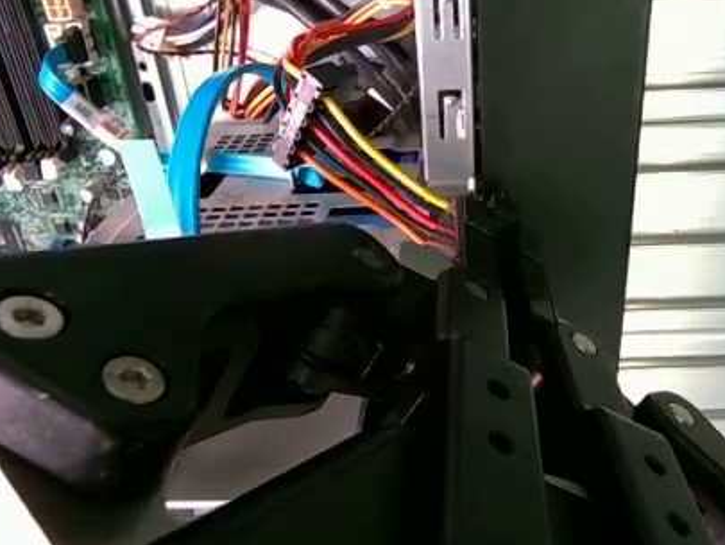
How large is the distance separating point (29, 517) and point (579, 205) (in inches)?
5.12

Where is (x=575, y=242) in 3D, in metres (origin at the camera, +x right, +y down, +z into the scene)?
(0.051, -0.007, 0.167)

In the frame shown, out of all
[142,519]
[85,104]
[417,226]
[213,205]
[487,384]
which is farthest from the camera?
[85,104]

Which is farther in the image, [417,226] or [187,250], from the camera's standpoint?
[417,226]

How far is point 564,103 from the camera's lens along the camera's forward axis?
0.151 m

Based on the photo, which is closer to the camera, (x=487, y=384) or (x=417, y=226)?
(x=487, y=384)

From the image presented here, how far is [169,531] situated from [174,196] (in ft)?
0.304

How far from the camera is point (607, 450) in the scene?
0.093m

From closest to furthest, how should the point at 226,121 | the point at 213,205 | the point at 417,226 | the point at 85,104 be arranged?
1. the point at 417,226
2. the point at 213,205
3. the point at 85,104
4. the point at 226,121

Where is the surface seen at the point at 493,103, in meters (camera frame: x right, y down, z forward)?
(0.029, -0.037, 0.153)

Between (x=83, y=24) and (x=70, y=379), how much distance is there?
0.906 ft

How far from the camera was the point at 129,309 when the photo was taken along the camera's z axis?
0.083 metres

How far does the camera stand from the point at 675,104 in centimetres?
31.7

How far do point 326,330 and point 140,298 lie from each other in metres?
0.034

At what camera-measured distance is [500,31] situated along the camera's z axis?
14.6 centimetres

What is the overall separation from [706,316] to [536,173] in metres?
0.262

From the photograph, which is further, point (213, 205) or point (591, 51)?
point (213, 205)

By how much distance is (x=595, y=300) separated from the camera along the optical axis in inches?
6.85

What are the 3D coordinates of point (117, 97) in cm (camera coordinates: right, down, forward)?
(-10.8, -7.7, 32.8)

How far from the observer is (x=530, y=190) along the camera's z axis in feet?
0.531

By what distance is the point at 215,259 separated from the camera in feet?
0.322

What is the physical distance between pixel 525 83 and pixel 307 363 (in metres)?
0.079

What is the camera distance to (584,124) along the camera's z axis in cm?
15.3
